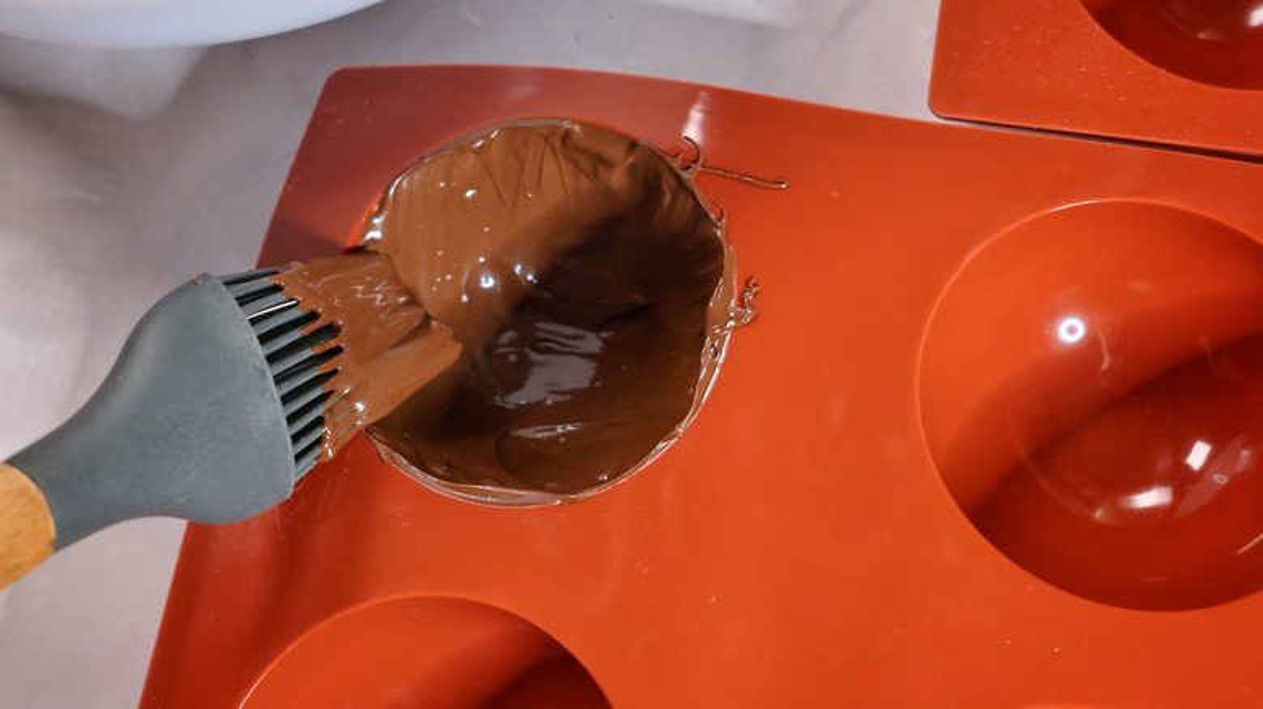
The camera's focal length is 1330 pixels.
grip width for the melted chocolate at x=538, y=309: 73 mm
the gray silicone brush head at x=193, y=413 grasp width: 31 mm
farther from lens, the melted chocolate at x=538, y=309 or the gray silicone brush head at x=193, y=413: The melted chocolate
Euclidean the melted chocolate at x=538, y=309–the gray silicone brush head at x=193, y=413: 104 mm
